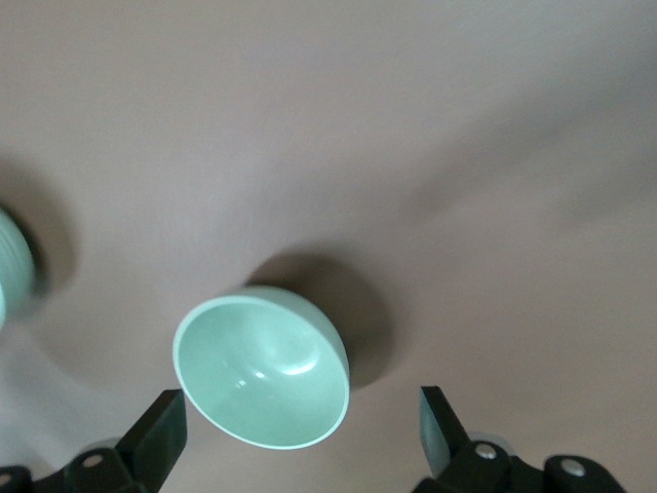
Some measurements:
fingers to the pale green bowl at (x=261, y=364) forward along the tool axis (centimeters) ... 16.6
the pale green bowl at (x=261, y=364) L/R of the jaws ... left
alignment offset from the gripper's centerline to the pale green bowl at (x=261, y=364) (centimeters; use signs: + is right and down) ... -4.7, 5.8
